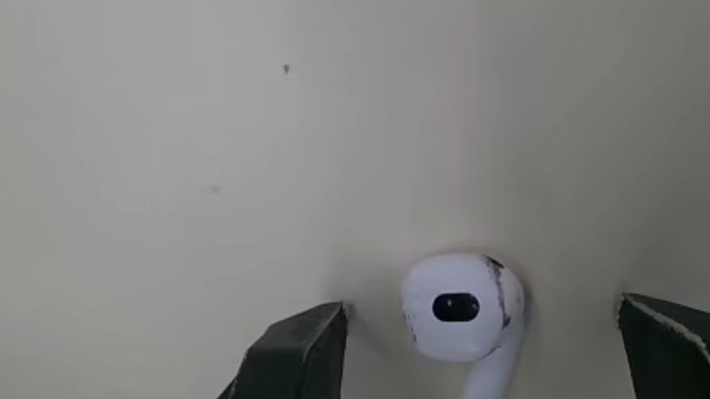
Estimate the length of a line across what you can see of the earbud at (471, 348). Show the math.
Actual size ≈ 1.5 cm
Endpoints: (419, 348), (521, 348)
Size in pixels = 521 - 419 = 102 px
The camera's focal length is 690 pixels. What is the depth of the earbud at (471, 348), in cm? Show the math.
Depth = focal length * actual size / size in pixels = 690 * 1.5 / 102 = 10.1 cm
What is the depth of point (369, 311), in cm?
10.1
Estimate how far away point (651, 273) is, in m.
0.096
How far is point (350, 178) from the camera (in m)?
0.094
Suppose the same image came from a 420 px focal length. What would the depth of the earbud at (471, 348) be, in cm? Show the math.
Depth = focal length * actual size / size in pixels = 420 * 1.5 / 102 = 6.2 cm
